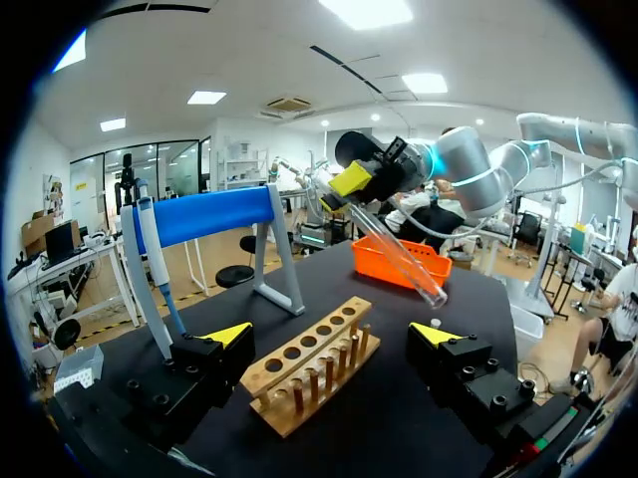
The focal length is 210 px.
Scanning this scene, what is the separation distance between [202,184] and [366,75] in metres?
4.88

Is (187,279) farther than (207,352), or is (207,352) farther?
(187,279)

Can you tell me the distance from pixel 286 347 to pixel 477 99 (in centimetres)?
403.4

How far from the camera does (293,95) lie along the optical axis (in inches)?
120.28

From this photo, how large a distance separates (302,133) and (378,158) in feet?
20.48

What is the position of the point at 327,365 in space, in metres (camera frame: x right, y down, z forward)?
(-0.003, 0.152, 0.247)

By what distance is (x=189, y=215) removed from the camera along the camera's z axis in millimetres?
274

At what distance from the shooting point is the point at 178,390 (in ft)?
0.14

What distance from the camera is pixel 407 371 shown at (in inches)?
11.60

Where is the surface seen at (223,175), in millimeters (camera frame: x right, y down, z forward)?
(-2332, -1630, 4062)

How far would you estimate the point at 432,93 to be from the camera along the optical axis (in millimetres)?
2467

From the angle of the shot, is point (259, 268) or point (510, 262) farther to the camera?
point (510, 262)

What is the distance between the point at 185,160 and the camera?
4.33 m

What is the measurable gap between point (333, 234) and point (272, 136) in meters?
3.61

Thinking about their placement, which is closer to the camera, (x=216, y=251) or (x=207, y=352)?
(x=207, y=352)

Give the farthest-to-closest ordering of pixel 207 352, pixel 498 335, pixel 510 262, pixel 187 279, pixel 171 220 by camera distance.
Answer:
pixel 510 262 > pixel 187 279 > pixel 498 335 > pixel 171 220 > pixel 207 352

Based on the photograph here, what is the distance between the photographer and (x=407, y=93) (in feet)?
8.80

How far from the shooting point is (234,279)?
1.33m

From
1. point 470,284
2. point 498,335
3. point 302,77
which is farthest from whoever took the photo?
point 302,77

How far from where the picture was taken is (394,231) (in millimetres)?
2469

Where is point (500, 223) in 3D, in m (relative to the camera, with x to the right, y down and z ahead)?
(1.603, -0.243, 1.493)

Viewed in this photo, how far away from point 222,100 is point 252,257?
2997mm

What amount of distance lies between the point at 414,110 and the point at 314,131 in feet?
11.21
